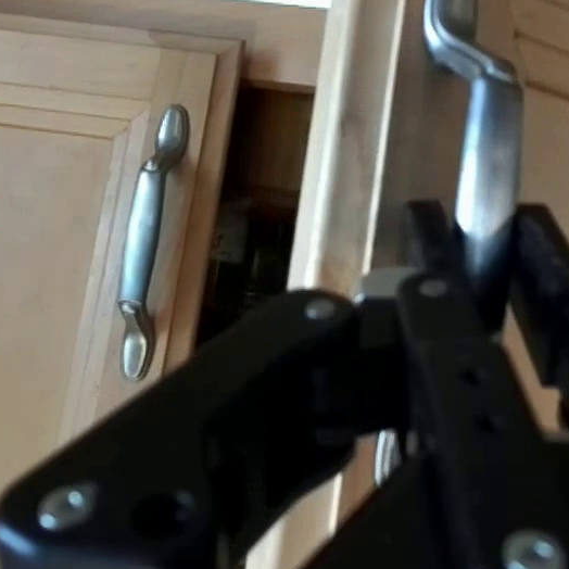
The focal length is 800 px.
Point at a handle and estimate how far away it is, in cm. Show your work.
Position in the image: (172, 137)
Edge pixels: (125, 377), (170, 106)
Apparent span = √((170 - 125)² + (377 - 106)²) = 275 px
Physical span ≈ 12.2 cm
Distance from the camera = focal length × physical span / apparent span = 800 × 12.2 / 275 = 35.5 cm
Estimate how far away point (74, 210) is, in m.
0.366
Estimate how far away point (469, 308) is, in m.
0.122
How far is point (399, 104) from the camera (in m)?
0.180
